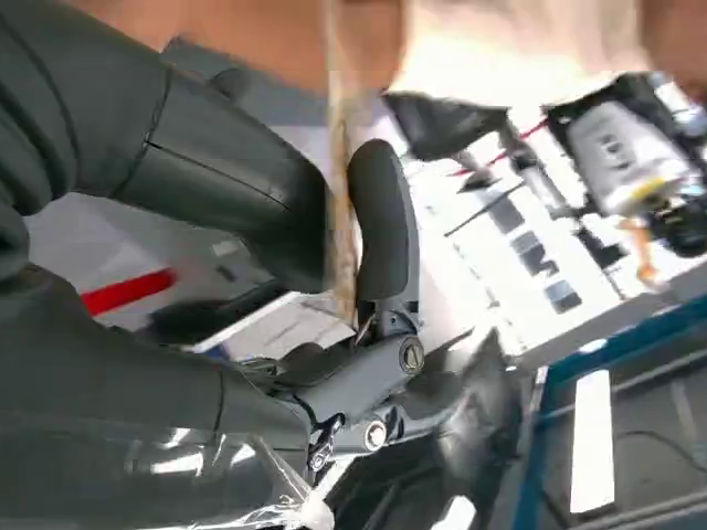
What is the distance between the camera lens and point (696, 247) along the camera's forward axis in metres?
1.624

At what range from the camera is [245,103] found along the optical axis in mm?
2466

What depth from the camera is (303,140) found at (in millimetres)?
3453

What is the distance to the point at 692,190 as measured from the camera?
4.970ft

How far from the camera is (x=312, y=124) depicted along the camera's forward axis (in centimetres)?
326.2
